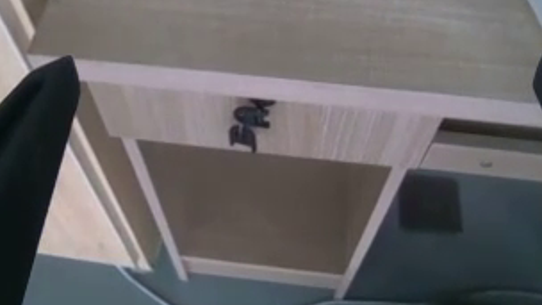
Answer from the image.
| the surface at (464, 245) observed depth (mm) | 1114 |
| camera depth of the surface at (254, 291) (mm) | 1059 |
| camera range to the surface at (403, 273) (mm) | 1086 |
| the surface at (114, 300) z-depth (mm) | 1042 |
